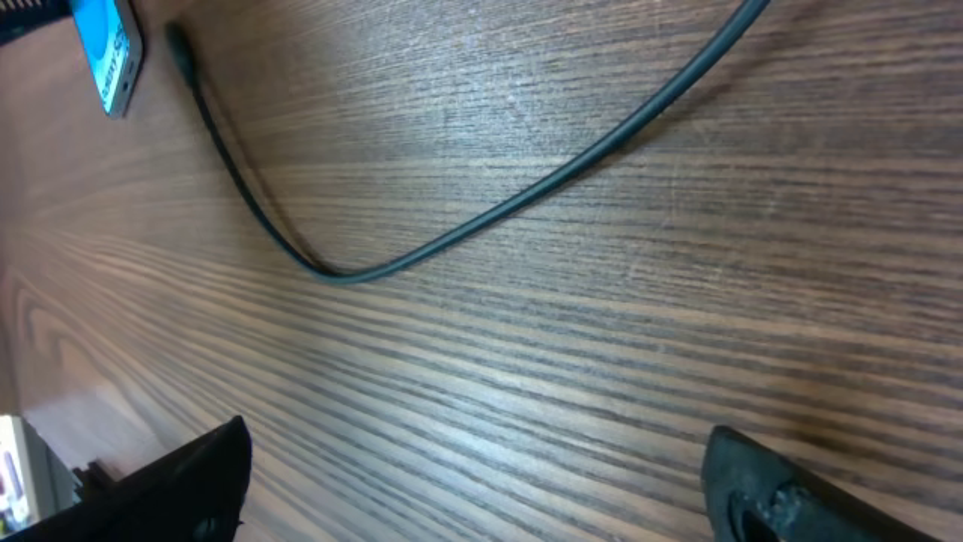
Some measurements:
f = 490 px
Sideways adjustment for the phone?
8.2 inches left

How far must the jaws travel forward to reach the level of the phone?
9.0 inches

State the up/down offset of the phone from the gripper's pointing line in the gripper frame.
3.0 inches up

